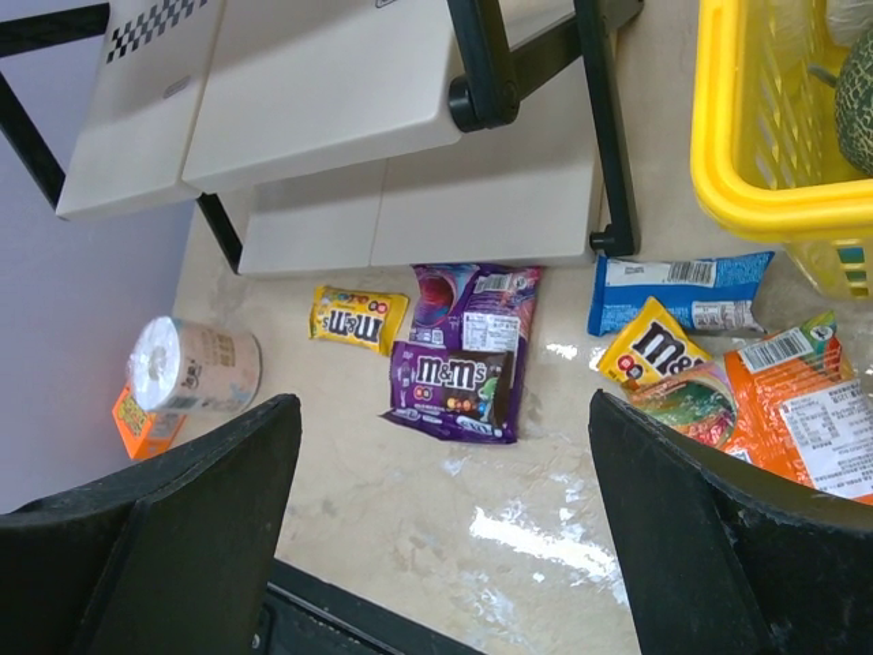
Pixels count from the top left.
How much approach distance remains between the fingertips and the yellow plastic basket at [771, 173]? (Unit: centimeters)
Approx. 9.9 centimetres.

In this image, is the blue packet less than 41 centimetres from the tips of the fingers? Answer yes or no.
Yes.

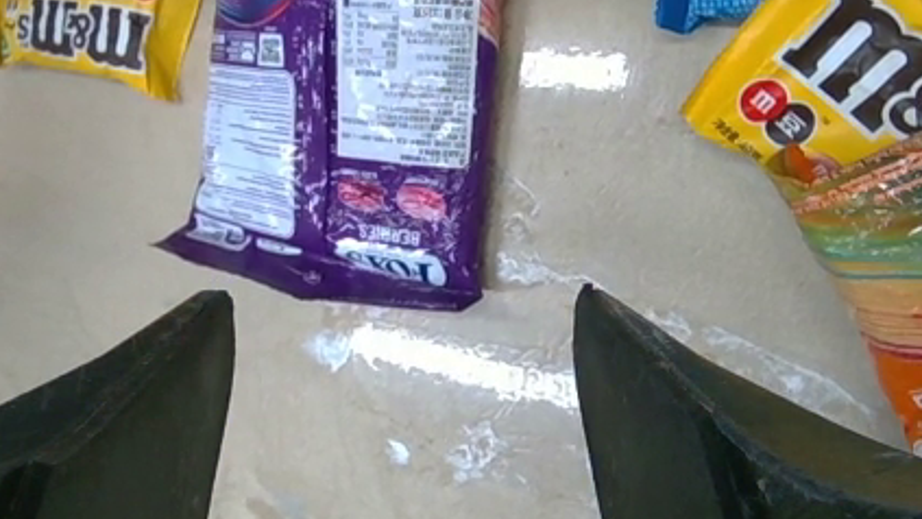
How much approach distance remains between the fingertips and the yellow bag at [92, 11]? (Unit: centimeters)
Approx. 22.0 centimetres.

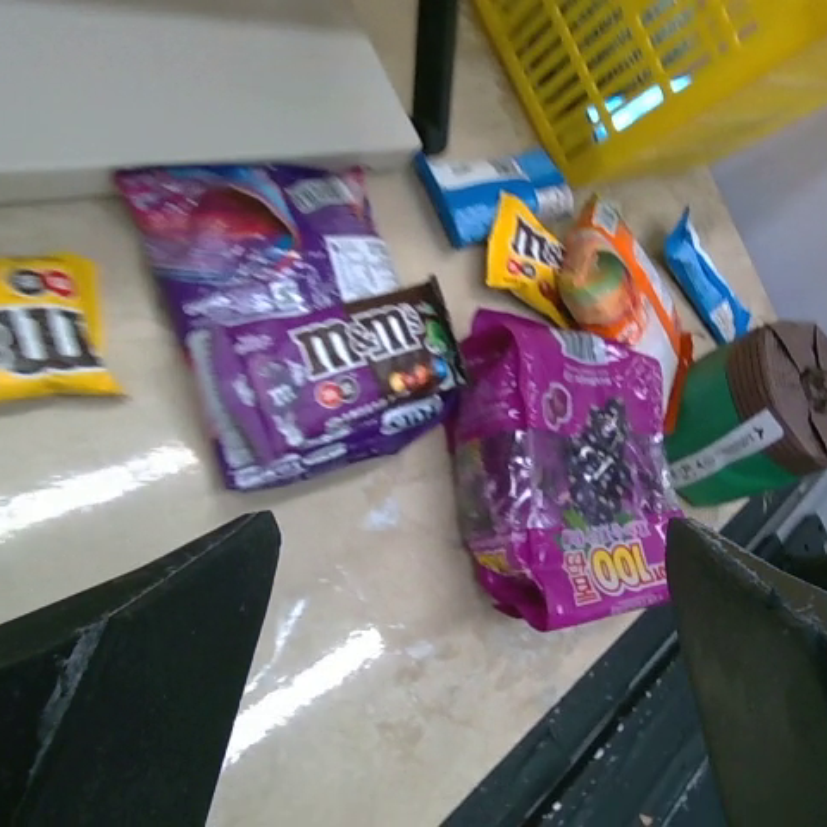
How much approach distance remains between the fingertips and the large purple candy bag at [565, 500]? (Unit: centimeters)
Approx. 12.6 centimetres.

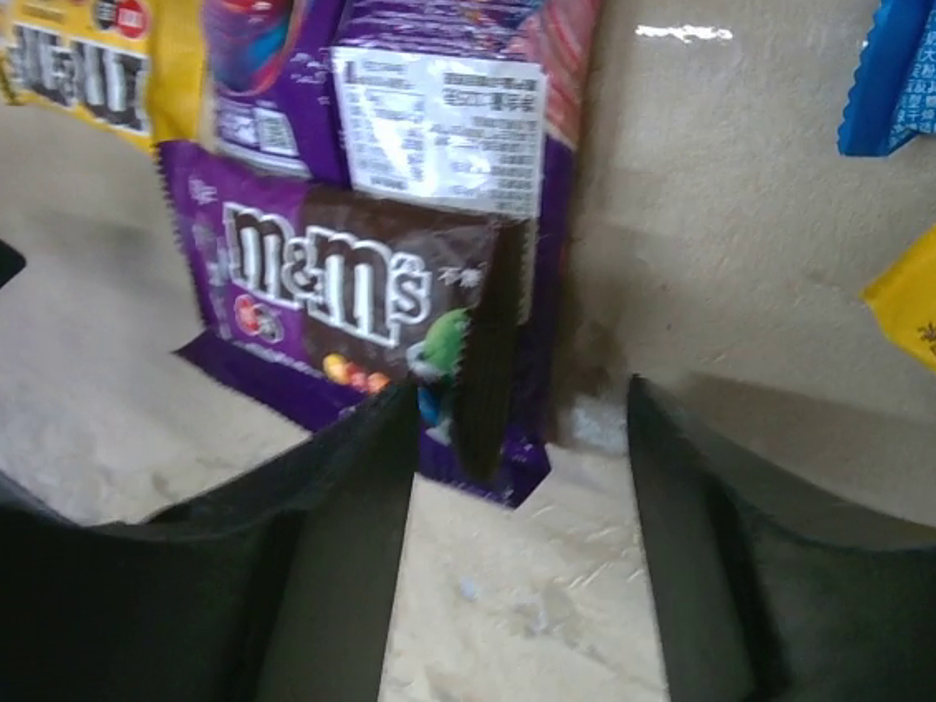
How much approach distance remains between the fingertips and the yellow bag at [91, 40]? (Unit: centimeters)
Approx. 12.7 centimetres.

